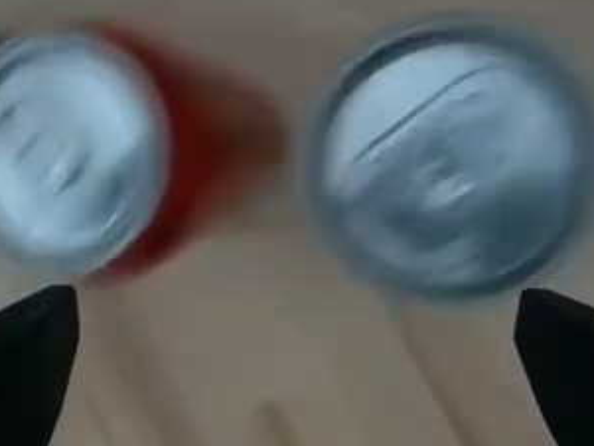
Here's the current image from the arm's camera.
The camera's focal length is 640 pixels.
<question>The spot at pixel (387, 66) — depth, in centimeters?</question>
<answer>12.6 centimeters</answer>
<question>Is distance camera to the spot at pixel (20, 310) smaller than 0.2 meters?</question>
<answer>yes</answer>
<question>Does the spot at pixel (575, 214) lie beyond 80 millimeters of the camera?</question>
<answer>yes</answer>
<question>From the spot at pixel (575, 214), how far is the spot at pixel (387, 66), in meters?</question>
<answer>0.045 meters</answer>
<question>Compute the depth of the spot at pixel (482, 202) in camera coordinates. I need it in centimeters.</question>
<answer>12.5 centimeters</answer>
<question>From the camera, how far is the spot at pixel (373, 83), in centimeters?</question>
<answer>12.7 centimeters</answer>
